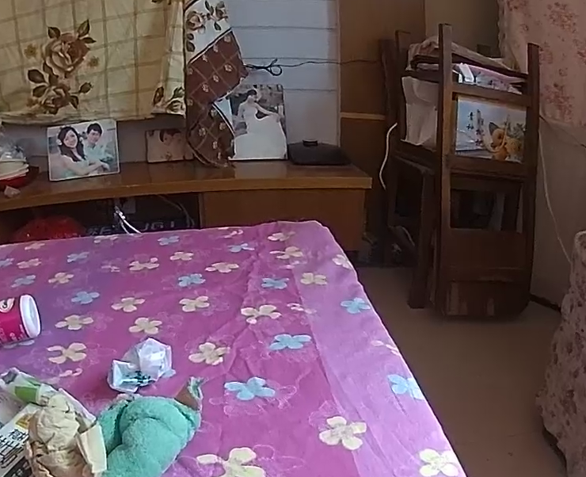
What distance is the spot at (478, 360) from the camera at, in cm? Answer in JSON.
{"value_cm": 127.8}
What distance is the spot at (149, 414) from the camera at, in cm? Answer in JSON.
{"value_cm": 30.5}
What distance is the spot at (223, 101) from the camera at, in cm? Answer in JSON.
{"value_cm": 159.7}
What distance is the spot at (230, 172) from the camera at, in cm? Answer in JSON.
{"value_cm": 158.3}
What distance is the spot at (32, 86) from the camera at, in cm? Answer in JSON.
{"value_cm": 148.5}
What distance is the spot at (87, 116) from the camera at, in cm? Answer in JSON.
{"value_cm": 156.6}
